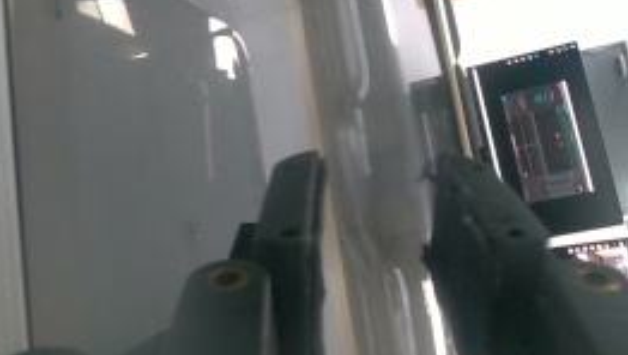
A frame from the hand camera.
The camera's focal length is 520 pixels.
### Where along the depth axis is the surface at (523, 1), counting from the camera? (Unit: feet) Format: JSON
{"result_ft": 12.9}

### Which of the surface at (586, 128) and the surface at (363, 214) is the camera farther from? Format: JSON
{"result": "surface at (586, 128)"}

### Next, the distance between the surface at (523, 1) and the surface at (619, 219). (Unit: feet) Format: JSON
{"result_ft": 9.5}

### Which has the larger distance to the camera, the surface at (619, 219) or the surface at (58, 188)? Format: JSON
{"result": "surface at (619, 219)"}

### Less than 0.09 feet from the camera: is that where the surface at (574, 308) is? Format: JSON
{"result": false}

